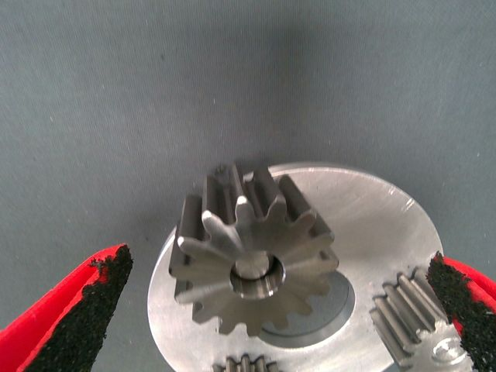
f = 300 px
- Planning a pinch grasp on the coarse-toothed gear at pixel (252,253): how wide is it, in m? Digits only.
= 0.048
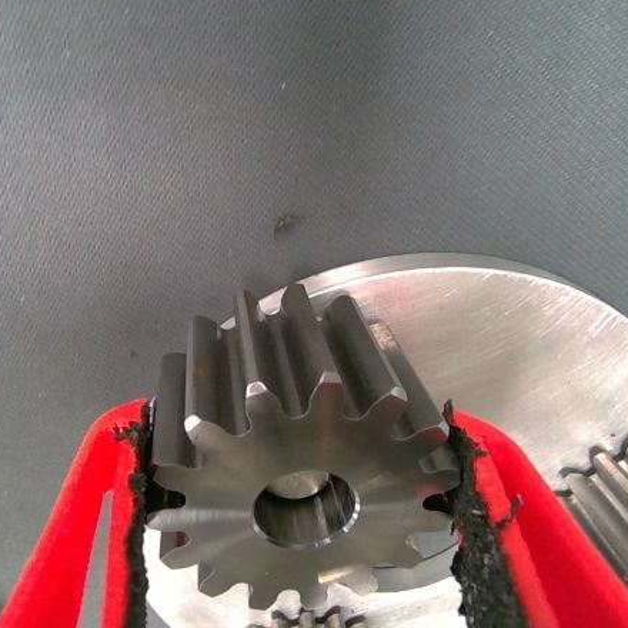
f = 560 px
- Planning a pinch grasp on the small fine-toothed silver gear at pixel (299,441): how wide is it, in m? Digits only.
= 0.044
